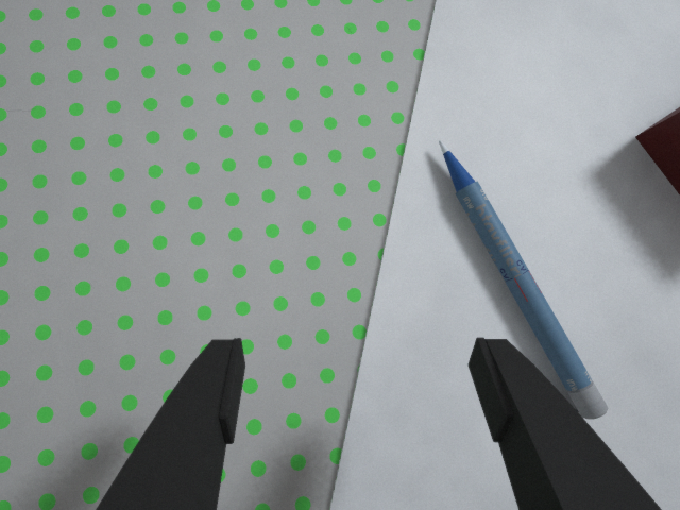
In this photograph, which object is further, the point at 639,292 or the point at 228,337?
the point at 639,292

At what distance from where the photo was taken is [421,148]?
0.676 feet

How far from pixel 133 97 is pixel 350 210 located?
11.0cm

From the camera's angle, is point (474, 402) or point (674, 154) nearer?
point (474, 402)

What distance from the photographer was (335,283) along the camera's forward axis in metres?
0.192

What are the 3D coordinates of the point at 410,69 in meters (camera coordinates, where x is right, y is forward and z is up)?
(0.034, 0.215, 0.089)

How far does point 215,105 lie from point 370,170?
3.00 inches

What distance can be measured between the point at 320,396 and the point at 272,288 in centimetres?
4.9

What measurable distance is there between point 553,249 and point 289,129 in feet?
0.431

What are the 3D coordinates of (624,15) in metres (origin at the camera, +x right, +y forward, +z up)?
(0.145, 0.233, 0.122)

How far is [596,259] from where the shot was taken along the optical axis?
20.7cm

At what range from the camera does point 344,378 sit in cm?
18.5

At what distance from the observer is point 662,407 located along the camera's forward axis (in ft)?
0.652

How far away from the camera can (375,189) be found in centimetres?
20.2

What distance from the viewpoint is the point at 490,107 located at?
8.43 inches

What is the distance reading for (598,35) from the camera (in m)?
0.229
